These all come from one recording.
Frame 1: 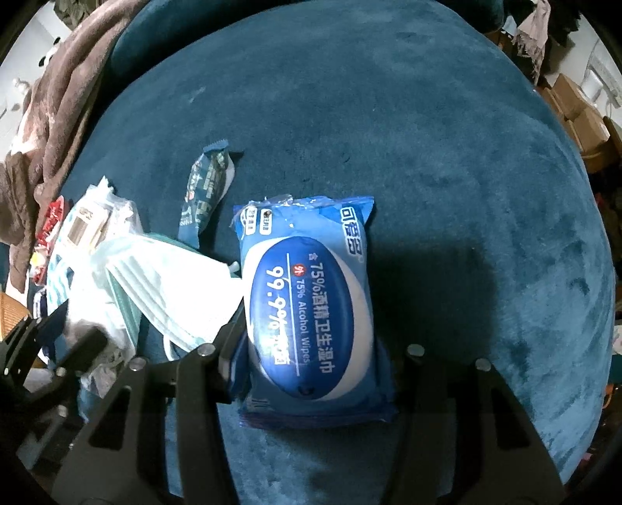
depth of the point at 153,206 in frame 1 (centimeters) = 17.1
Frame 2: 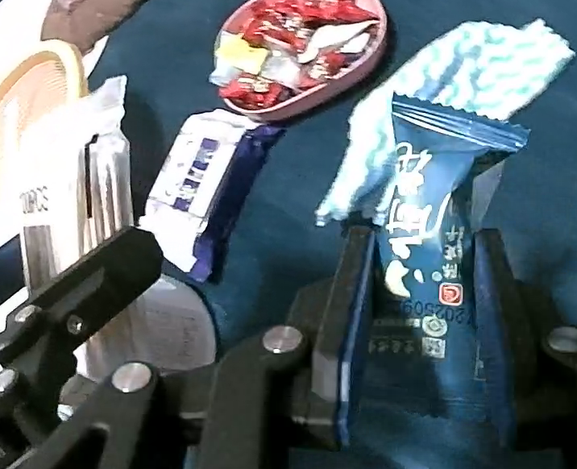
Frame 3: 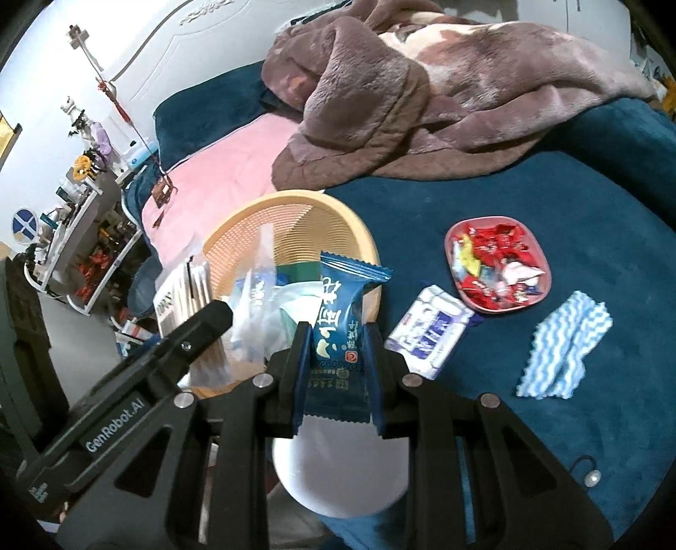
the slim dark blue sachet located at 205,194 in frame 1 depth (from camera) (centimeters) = 14.2
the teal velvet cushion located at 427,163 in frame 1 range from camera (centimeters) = 12.5
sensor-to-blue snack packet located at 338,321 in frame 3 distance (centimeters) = 11.3
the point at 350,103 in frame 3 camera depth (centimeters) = 34.1
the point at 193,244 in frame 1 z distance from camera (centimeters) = 13.5
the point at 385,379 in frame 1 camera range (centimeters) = 7.0
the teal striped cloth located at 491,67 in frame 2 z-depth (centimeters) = 28.1
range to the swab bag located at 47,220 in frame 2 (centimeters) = 14.8
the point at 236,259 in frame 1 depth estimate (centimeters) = 13.7
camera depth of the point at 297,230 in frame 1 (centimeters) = 10.3
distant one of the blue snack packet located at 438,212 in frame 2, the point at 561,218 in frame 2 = point at 561,218 in frame 2
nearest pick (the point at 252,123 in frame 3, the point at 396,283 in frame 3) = point at 396,283 in frame 3
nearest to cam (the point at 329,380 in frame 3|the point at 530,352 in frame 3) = point at 329,380 in frame 3
